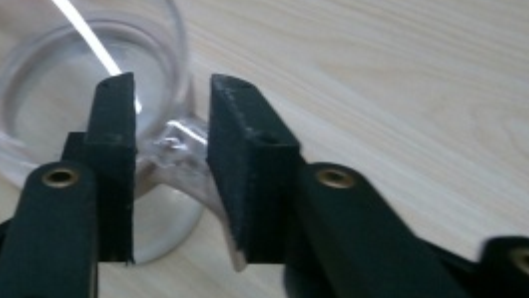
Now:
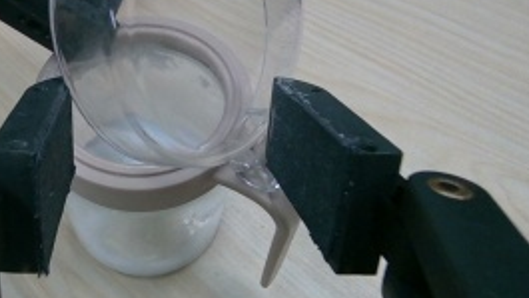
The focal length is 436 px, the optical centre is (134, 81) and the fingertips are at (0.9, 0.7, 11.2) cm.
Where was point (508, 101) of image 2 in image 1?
[510, 33]
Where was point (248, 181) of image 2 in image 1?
[178, 173]
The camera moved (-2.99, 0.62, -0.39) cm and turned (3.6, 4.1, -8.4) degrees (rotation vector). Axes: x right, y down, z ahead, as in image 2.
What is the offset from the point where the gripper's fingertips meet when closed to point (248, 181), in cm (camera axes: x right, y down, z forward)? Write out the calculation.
Same point in image 1: (178, 173)
Lens distortion: small
Corrected for the turn = (178, 173) rotated by (-3.6, -4.1, 8.4) degrees = (131, 205)
Disparity in x = 131 - 248 = -117 px
Pixels from centre = 131 - 134 = -3 px
Depth = (focal length × move right - pixels from centre × move ahead) / disparity = (436 × (-2.99) - (-3) × (-0.39)) / (-117) = (-1303.64 - 1.17) / (-117) = -1304.81 / (-117) = 11.2 cm
Right of the camera = (x - centre x) × depth / focal length = (248 - 134) × 11.2 / 436 = 2.9 cm
Down from the camera = (y - centre y) × depth / focal length = (181 - 81) × 11.2 / 436 = 2.6 cm
Offset = (right, down, depth) - fingertips = (2.9, 2.6, 11.2) - (0.9, 0.7, 11.2) = (2.0, 1.9, 0.0) cm
Between the fingers? maybe
